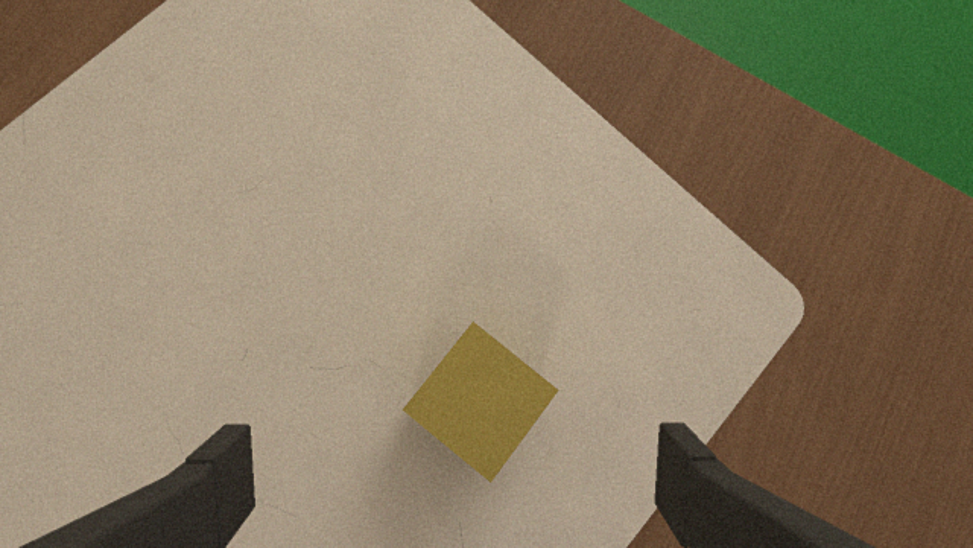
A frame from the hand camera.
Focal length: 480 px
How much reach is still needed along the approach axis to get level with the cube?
about 0.057 m

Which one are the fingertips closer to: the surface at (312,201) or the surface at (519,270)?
the surface at (519,270)

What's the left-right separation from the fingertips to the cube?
right: 0.007 m

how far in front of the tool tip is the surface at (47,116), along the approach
about 0.130 m

